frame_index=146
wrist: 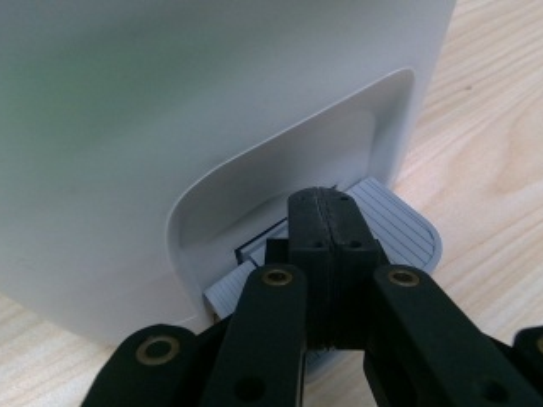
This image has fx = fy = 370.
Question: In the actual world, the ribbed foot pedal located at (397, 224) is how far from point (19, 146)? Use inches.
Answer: around 3.5 in

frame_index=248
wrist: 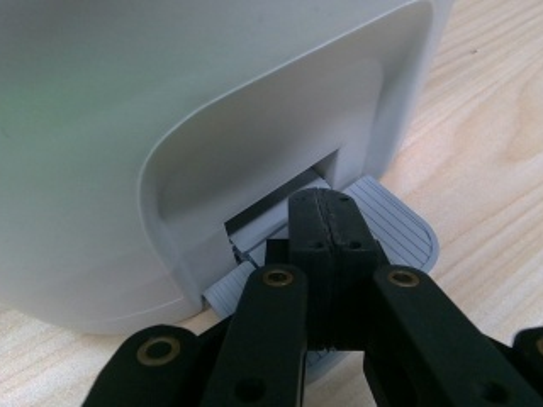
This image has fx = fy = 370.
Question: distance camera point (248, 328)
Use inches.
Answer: around 2.3 in

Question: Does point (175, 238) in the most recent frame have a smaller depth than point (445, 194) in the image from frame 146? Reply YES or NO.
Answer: YES

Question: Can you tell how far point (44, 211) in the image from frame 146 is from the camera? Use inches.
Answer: around 2.3 in

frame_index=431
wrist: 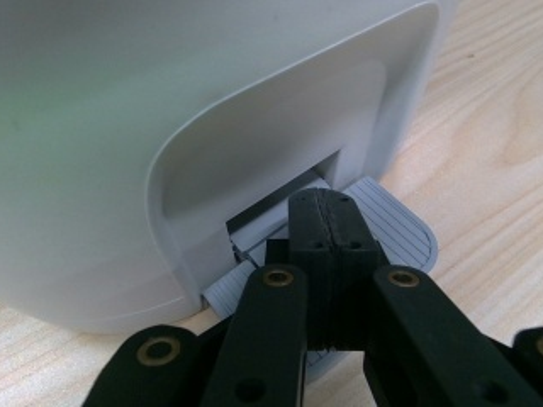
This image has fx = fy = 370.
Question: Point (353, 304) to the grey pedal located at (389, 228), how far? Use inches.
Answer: around 1.8 in

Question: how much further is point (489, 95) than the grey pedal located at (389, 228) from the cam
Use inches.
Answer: around 2.1 in

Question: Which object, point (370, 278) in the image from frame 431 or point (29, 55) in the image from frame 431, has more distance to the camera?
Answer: point (370, 278) in the image from frame 431

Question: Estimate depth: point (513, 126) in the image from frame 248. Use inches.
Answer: around 6.0 in

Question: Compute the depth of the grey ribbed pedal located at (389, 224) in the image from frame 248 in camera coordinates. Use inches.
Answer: around 4.6 in

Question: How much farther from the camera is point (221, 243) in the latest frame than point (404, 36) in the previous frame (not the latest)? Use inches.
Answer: 0.8 in

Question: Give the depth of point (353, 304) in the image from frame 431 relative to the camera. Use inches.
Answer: around 3.0 in

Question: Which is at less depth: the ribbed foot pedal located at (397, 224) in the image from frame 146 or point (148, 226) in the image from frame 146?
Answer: point (148, 226) in the image from frame 146

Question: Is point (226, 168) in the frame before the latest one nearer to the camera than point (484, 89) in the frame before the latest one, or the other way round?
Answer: point (226, 168) in the frame before the latest one

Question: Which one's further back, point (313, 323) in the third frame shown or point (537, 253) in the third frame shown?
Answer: point (537, 253) in the third frame shown

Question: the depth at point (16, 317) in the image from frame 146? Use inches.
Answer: around 5.4 in

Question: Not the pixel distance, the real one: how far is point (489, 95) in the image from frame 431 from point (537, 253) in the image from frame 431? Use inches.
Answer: around 3.4 in

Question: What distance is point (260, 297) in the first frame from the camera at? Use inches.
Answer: around 2.5 in

